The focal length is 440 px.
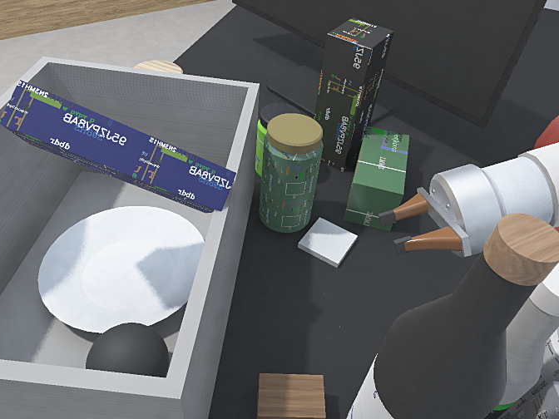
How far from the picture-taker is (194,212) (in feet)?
1.987

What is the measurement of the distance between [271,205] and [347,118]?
0.597 feet

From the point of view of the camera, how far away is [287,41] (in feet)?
3.346

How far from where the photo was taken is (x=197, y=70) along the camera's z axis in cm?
89.1

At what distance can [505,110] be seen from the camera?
2.892ft

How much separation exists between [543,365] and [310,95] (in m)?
0.611

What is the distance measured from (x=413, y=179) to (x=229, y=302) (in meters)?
0.373

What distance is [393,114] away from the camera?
2.737 ft

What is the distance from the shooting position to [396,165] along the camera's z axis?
23.80 inches

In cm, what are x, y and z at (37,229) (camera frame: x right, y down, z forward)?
(-29.6, 2.5, 55.1)

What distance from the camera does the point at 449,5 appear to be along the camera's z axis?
616mm

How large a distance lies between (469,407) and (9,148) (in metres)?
0.489

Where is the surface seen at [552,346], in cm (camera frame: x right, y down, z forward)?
(22.1, 11.1, 35.3)

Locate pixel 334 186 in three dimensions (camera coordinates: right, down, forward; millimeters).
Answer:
(84, -35, 672)

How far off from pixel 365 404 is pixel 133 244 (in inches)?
13.79

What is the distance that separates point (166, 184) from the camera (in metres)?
0.364

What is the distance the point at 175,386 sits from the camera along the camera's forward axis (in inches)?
10.59
